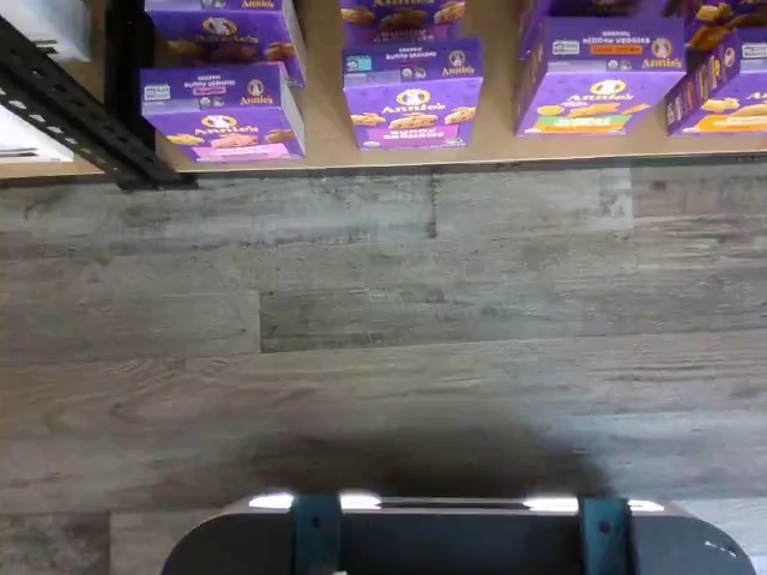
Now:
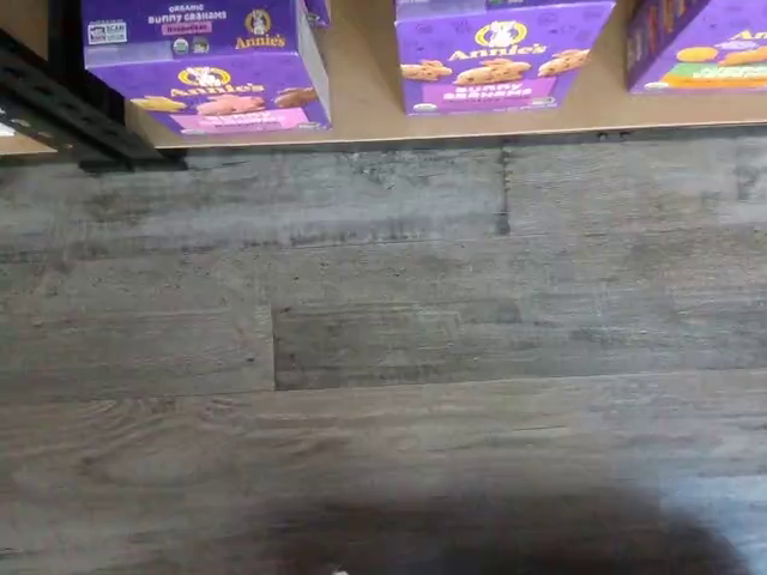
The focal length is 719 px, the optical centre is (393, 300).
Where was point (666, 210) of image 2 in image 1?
[550, 221]
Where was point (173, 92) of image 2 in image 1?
[196, 131]
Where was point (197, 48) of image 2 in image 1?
[216, 103]
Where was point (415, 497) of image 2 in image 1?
[365, 432]
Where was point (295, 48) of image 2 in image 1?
[279, 104]
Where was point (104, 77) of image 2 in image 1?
[152, 121]
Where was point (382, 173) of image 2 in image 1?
[344, 192]
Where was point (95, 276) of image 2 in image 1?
[126, 267]
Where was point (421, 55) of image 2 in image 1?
[363, 110]
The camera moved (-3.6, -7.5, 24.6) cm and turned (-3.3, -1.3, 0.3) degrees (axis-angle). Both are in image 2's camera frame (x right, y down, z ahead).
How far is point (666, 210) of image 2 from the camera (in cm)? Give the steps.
In image 1: (550, 221)
Lens distortion: small
With the camera's turn undone = (550, 221) rotated by (3.3, 1.3, -0.3) degrees = (568, 177)
Shift in x = 568 - 666 = -98 px
Pixels from centre = 568 - 393 = 175 px
Depth = (focal length · move right - pixels from centre · move ahead) / shift = (719 · (-3.6) - 175 · 24.6) / (-98) = (-2588.4 - 4305) / (-98) = -6893.4 / (-98) = 70.3 cm
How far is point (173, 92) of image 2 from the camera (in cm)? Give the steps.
In image 1: (196, 131)
Lens distortion: small
With the camera's turn undone = (196, 131) rotated by (3.3, 1.3, -0.3) degrees = (210, 89)
Shift in x = 210 - 173 = 37 px
Pixels from centre = 210 - 393 = -183 px
Depth = (focal length · move right - pixels from centre · move ahead) / shift = (719 · (-3.6) - (-183) · 24.6) / 37 = (-2588.4 - (-4501.8)) / 37 = 1913.4 / 37 = 51.7 cm
